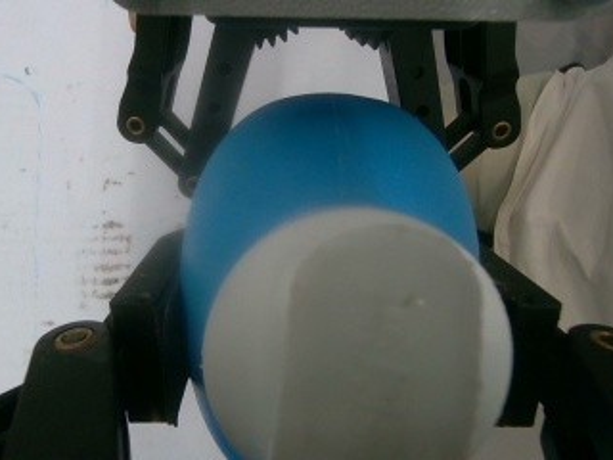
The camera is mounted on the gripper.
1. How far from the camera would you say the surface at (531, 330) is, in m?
0.077
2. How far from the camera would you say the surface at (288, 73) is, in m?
0.330
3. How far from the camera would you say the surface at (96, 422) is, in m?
0.052
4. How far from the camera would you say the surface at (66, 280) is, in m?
0.322
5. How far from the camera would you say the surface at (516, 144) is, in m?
0.444
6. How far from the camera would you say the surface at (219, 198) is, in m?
0.078
